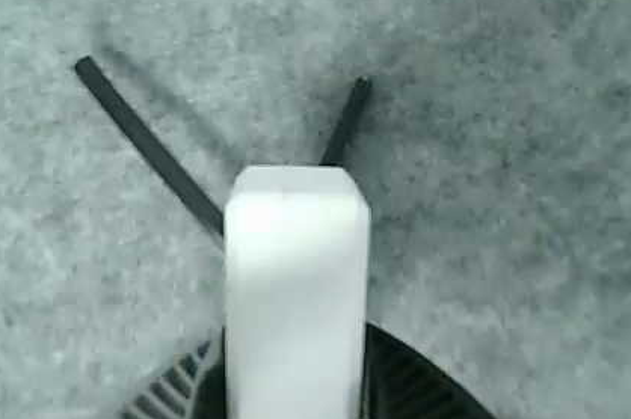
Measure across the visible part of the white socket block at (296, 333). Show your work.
Physical size ≈ 2.2 cm
Edges: (225, 333), (363, 333)
Size in pixels = 363 - 225 = 138 px
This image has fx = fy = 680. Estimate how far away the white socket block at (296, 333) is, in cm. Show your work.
Depth = focal length · physical size / size in pixels = 680 · 2.2 / 138 = 10.8 cm
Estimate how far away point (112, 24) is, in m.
0.158
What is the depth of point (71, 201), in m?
0.165
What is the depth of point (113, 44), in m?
0.158
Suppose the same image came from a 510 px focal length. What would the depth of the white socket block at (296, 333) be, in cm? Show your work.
Depth = focal length · physical size / size in pixels = 510 · 2.2 / 138 = 8.1 cm
